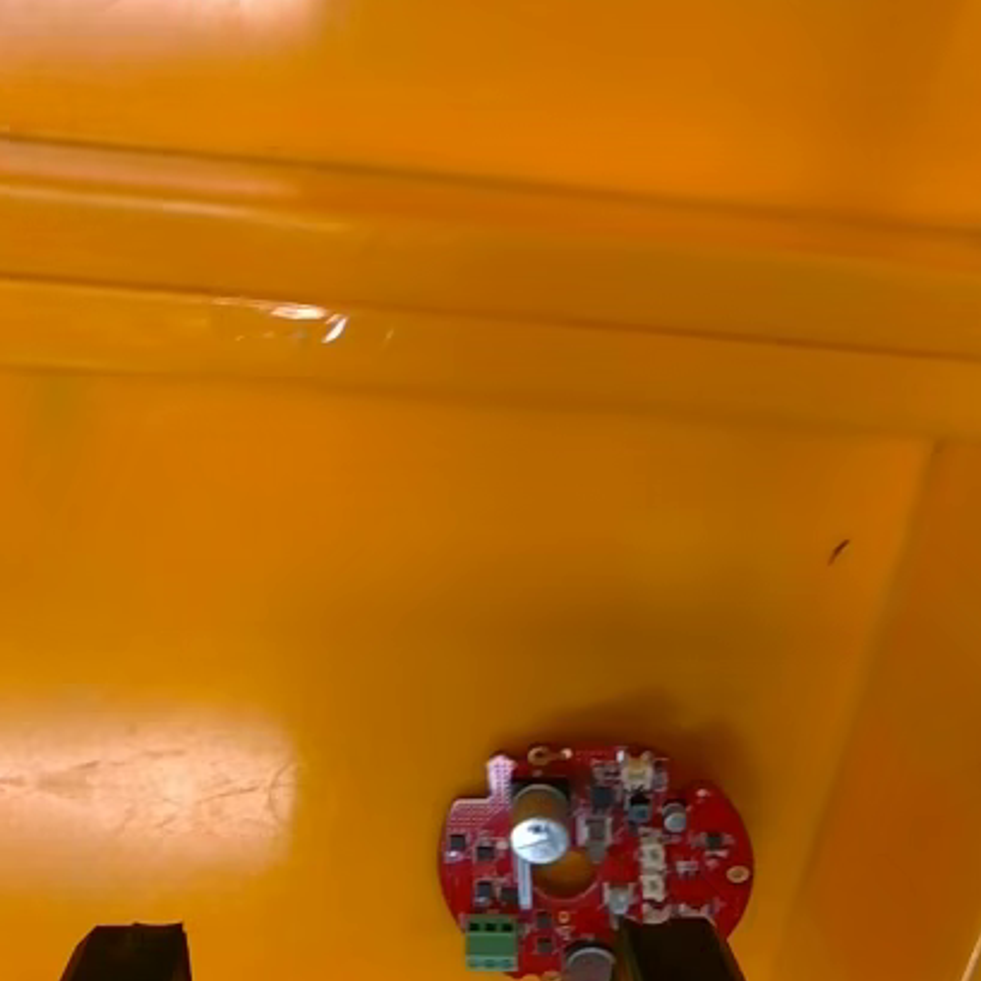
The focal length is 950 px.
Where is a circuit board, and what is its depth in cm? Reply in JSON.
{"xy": [629, 831], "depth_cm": 27.1}
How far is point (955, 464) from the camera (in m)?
0.24
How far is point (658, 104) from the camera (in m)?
0.21
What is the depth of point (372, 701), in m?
0.26
